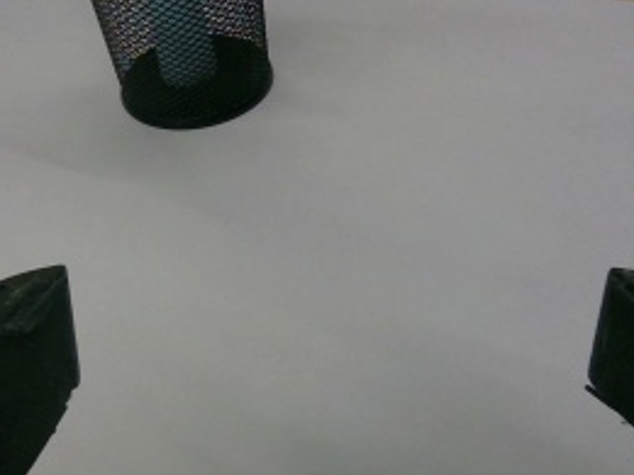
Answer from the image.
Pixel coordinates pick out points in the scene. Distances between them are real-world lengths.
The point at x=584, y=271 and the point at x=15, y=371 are 18.7 centimeters apart.
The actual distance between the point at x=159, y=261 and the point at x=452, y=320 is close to 11.1 centimeters.
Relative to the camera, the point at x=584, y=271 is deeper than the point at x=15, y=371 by 13.1 centimeters.
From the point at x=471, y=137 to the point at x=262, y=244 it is 11.2 centimeters.
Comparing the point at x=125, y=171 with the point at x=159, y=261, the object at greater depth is the point at x=125, y=171.
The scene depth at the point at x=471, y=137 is 24.8 centimeters.
